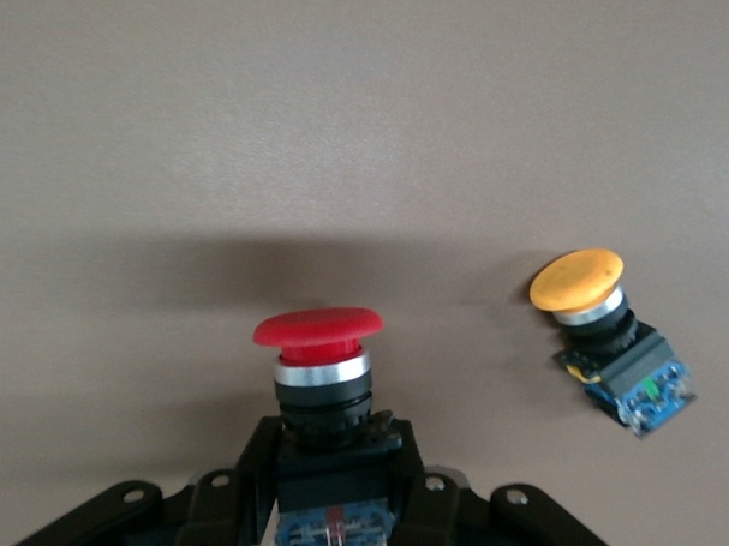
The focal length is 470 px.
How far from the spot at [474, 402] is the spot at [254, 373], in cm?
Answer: 10.3 centimeters
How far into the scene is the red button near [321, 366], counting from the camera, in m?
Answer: 0.135 meters
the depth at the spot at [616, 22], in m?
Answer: 0.201 meters
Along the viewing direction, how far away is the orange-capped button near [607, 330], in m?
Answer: 0.192 meters
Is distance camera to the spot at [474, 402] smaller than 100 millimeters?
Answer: Nope
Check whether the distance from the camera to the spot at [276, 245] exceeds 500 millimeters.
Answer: Nope
